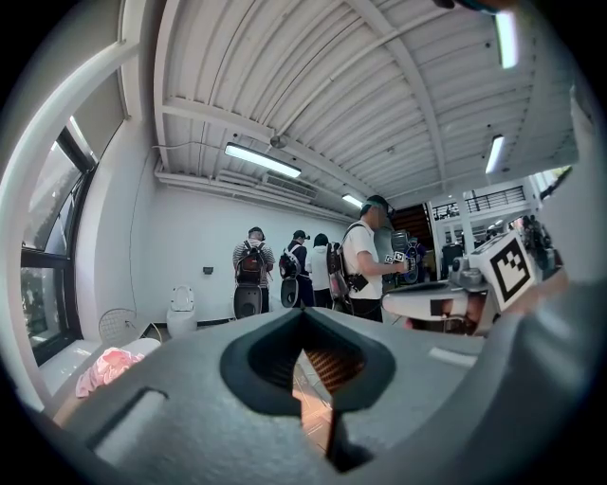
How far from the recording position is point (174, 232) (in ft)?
6.504

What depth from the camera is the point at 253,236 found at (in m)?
1.825

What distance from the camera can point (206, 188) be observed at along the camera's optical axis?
231.9cm

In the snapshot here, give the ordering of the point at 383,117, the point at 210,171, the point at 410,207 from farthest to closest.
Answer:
1. the point at 410,207
2. the point at 210,171
3. the point at 383,117

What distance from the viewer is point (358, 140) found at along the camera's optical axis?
1.847 metres

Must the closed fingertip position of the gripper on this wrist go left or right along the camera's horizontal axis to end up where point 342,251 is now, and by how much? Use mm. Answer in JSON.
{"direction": "right", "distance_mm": 299}

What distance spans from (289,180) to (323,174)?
70.7 cm

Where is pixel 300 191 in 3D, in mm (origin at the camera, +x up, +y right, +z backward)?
(996, -57, -2995)

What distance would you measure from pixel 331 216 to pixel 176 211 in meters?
3.691

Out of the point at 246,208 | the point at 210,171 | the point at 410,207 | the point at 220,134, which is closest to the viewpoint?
the point at 220,134

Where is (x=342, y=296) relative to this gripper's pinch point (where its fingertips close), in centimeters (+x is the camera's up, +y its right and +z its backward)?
(-38.0, 29.0, -89.3)

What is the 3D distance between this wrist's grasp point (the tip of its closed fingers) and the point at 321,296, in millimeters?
1960

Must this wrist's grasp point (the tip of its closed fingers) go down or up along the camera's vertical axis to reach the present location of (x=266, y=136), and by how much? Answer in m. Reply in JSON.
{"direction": "up", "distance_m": 1.334}

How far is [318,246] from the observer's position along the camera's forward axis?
2.064m

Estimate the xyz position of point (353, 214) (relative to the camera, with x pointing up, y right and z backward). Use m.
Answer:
(0.802, 1.716, -4.694)

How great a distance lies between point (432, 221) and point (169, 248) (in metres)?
6.129

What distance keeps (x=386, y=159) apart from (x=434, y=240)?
2836mm

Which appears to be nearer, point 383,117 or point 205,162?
point 383,117

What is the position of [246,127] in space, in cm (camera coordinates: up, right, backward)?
(131.8, -67.3, -138.9)

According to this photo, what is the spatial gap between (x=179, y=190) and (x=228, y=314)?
2.482 metres

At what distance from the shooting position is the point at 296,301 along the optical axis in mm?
1981

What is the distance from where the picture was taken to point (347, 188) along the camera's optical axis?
3.324 m

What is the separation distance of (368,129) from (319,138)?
716 millimetres

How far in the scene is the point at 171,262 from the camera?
1876 mm

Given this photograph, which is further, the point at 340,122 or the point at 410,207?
the point at 410,207

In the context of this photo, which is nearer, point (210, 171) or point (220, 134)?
point (220, 134)

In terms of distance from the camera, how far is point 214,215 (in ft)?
8.211
